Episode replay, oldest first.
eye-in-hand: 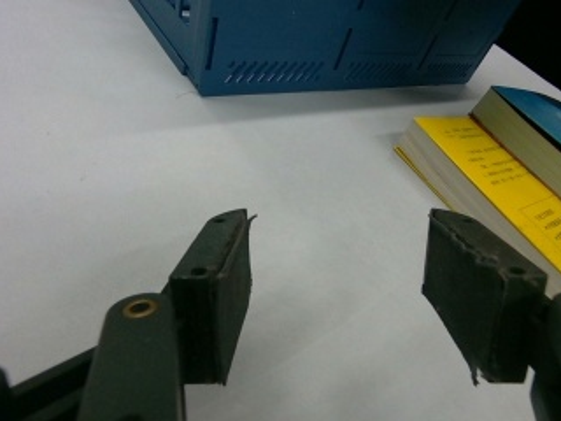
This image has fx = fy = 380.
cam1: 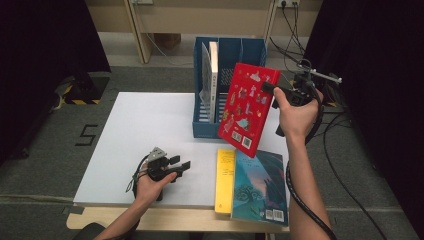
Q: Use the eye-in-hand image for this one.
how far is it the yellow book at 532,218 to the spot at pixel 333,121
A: roughly 4.5 inches
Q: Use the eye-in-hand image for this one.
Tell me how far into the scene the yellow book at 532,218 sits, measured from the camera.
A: Somewhere near 6.9 inches.
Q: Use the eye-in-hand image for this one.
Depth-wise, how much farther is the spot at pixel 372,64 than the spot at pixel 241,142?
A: The spot at pixel 372,64 sits 2.3 inches further back.
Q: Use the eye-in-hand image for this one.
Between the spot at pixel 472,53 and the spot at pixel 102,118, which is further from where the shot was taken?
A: It would be the spot at pixel 472,53.
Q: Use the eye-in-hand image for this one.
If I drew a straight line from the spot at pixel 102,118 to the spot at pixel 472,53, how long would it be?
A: It comes to 10.8 inches.
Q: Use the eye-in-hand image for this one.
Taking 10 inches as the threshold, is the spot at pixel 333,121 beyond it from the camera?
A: No.
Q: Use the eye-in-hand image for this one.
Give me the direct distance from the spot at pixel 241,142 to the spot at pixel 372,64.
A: Around 4.6 inches, point to point.
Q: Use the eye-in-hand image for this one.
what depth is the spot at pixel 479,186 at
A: 7.1 inches or so.
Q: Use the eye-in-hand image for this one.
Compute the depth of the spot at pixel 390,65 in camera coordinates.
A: 10.0 inches.
